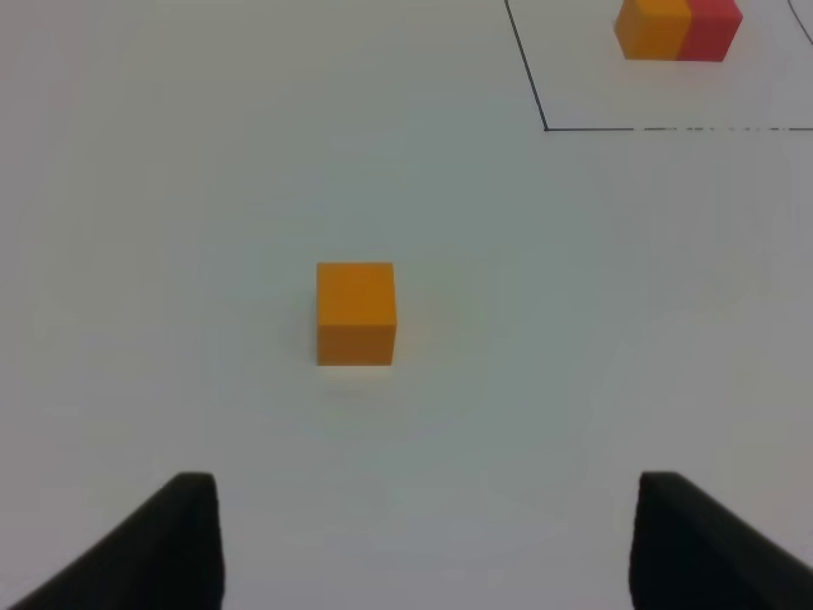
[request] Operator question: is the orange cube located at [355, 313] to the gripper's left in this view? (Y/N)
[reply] Y
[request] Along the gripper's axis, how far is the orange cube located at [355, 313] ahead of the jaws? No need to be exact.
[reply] 0.25 metres
